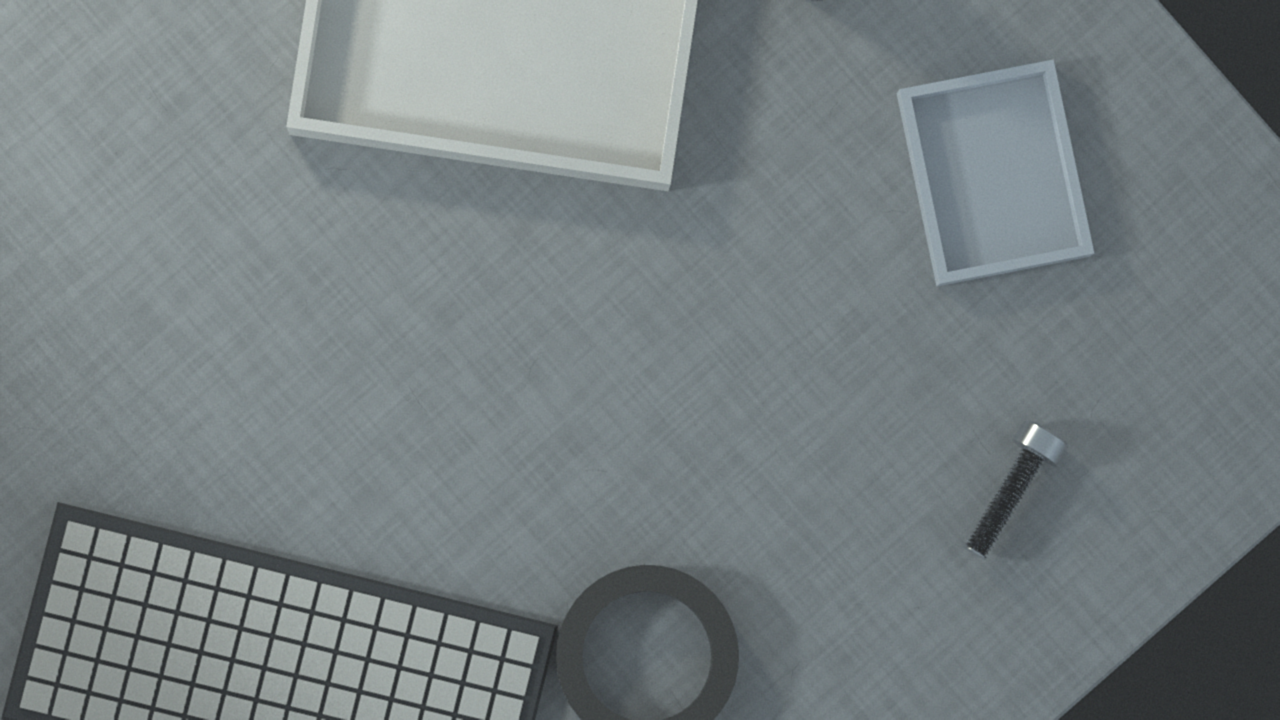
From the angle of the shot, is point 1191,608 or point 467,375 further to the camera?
point 1191,608

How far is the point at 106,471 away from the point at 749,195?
41.3 cm

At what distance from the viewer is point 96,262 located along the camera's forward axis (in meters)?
2.227

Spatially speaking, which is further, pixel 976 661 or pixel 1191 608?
pixel 1191 608

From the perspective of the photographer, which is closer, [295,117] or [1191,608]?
[295,117]

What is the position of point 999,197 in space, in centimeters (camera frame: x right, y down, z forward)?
(21.4, -9.7, 224.4)

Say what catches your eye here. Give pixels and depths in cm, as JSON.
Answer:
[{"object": "keyboard", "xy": [253, 637], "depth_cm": 219.3}, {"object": "bolt", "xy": [1016, 483], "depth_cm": 221.2}]

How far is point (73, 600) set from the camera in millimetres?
2192

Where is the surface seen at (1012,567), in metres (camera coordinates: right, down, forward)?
(0.220, 0.122, 2.228)

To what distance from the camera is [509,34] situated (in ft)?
7.360

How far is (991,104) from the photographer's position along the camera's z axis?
2.249m

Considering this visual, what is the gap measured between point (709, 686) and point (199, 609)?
0.300 m

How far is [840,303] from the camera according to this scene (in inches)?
88.13

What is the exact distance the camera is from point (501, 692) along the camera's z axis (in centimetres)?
219.8

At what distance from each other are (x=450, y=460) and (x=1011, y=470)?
0.330m

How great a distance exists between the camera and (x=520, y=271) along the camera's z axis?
87.96 inches

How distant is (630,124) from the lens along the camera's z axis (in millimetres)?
2241

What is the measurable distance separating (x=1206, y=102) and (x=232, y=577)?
0.643m
